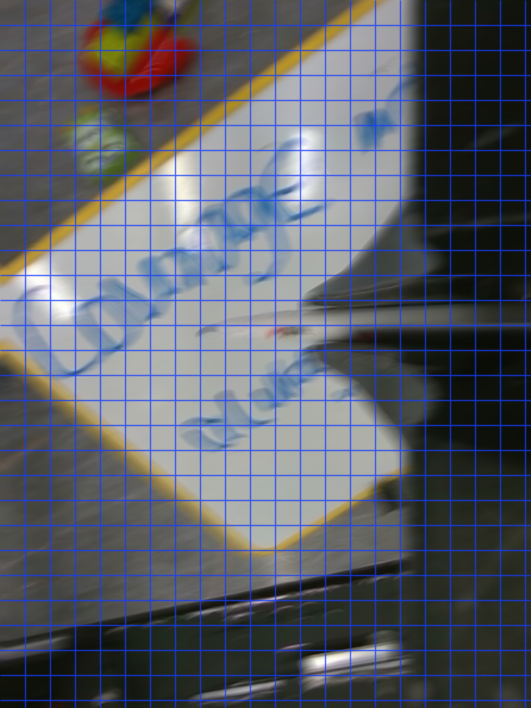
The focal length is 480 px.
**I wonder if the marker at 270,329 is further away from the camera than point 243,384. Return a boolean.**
False

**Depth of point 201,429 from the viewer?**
The depth is 30.3 cm.

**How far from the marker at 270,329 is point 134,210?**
roughly 11.5 cm

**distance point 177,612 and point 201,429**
Roughly 21.1 cm.

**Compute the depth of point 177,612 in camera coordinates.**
Looks like 42.0 cm.

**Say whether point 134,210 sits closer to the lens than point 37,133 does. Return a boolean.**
True

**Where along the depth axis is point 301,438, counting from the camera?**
Point 301,438 sits about 32.4 cm away.

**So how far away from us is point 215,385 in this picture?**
It's 28.8 cm away.

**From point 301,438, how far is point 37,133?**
Roughly 40.5 cm in a straight line.

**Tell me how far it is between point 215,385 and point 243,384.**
My estimate is 1.7 cm.

